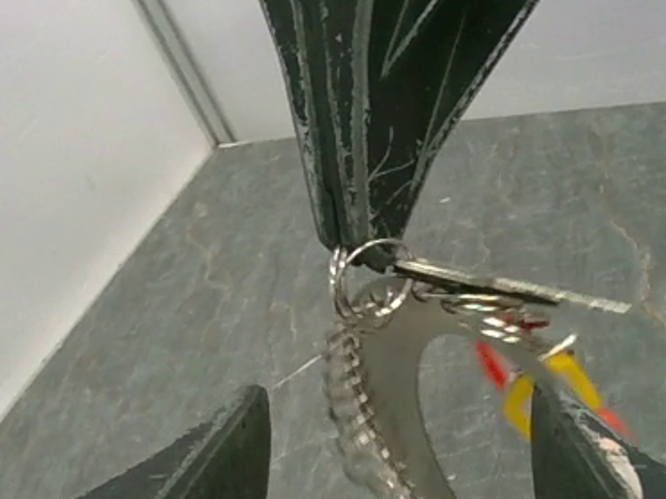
<question>The point at <94, 117> or the point at <586, 356>, which one's closer?
[1] the point at <586, 356>
[2] the point at <94, 117></question>
<answer>[1]</answer>
<question>Estimate the camera's range to the point at <555, 212>.
[1] 70.9 centimeters
[2] 36.4 centimeters</question>
<answer>[1]</answer>
<question>How far does the point at <45, 9> lie from the point of view of this shot?
[1] 89.0 centimeters
[2] 57.1 centimeters</question>
<answer>[1]</answer>
<question>Would you say the point at <622, 456> sits under 20 centimeters away from the camera?
[1] No
[2] Yes</question>
<answer>[2]</answer>
<question>How far away from the viewer does the point at <110, 52> sit?
[1] 13.0 centimeters
[2] 49.4 centimeters
[3] 25.3 centimeters
[4] 96.2 centimeters</question>
<answer>[4]</answer>
